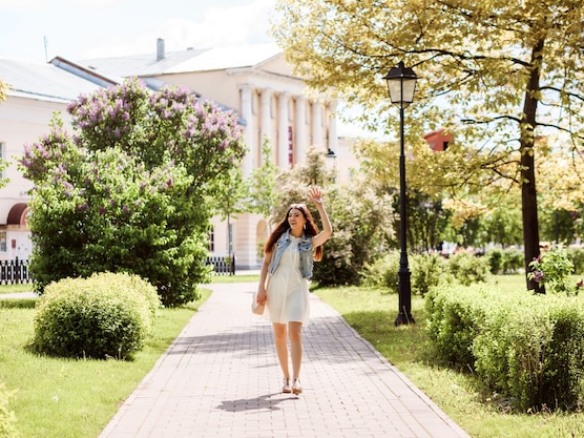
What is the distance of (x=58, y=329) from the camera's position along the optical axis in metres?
11.7

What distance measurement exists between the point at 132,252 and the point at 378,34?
6.97 meters

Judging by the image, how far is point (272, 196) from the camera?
54.7m

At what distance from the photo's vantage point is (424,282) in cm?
2667

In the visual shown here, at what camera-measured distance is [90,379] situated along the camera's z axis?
9914mm

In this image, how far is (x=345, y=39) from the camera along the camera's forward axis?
1956cm

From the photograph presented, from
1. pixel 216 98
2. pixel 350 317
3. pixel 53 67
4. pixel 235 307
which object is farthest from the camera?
pixel 216 98

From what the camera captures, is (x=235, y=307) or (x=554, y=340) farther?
(x=235, y=307)

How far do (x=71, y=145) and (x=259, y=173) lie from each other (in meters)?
31.7

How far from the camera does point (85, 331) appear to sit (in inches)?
457

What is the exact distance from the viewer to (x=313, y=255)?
9.65 meters

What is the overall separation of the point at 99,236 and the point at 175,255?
182 cm

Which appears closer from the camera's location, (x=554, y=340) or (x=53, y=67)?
(x=554, y=340)

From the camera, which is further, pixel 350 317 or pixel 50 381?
pixel 350 317

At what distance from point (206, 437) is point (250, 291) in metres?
25.0

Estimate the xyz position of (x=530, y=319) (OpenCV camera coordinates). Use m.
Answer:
(2.06, 0.87, 8.11)

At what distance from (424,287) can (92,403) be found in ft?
62.3

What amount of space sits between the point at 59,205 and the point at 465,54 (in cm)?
916

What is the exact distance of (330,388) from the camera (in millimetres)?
9852

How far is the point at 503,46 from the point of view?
20.6m

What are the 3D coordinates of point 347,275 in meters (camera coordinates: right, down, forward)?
(1.91, 1.97, 32.66)

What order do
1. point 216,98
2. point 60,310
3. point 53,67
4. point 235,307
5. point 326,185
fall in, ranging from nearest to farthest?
point 60,310 → point 235,307 → point 326,185 → point 53,67 → point 216,98

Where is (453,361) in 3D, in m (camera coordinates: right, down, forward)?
(1.94, 1.72, 11.30)
